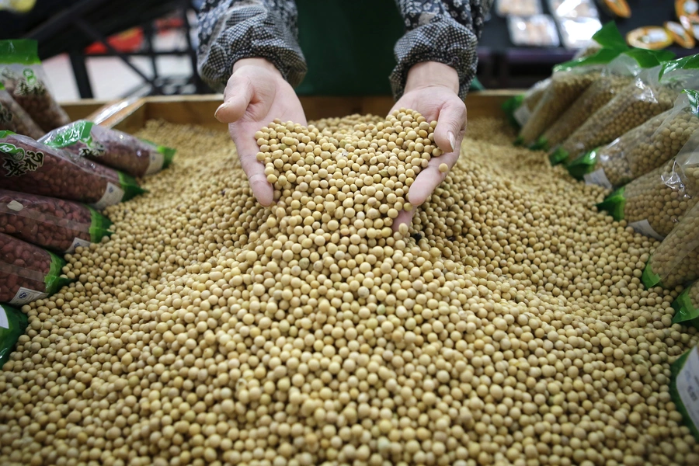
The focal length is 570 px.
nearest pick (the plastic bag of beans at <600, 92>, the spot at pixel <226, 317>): the spot at pixel <226, 317>
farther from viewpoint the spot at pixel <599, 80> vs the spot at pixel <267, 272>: the spot at pixel <599, 80>
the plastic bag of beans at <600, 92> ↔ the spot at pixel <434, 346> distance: 46 centimeters
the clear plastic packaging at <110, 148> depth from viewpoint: 69 centimeters
